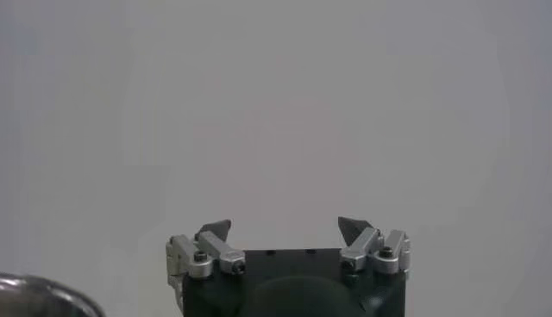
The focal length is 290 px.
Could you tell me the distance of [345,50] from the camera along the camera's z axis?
1.510ft

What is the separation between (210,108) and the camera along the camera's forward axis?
48.9 centimetres

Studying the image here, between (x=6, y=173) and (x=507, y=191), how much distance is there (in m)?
0.879

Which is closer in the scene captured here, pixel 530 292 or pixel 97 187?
pixel 530 292

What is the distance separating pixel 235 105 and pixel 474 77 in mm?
381

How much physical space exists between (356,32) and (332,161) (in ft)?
0.720

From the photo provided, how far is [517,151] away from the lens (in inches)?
16.59

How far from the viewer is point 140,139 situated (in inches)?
20.01

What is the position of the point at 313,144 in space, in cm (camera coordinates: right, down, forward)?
(5.5, -3.0, 44.3)

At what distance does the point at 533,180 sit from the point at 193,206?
0.524m

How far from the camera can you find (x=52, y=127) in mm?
533

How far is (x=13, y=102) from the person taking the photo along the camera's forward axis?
0.545m

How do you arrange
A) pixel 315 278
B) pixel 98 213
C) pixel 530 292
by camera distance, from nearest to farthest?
pixel 315 278 → pixel 530 292 → pixel 98 213

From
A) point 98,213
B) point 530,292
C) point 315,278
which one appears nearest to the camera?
point 315,278

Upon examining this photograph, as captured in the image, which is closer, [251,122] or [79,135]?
[251,122]

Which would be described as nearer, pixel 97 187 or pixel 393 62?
pixel 393 62

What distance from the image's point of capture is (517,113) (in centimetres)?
42.6

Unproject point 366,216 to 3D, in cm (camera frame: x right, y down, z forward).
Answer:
(13.3, 8.0, 42.6)

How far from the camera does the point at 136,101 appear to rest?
510 mm

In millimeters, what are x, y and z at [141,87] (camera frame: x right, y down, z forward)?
(-246, -137, 510)

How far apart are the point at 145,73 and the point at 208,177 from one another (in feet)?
0.746

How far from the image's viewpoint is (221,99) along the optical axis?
48.7 cm

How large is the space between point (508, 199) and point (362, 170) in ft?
0.720
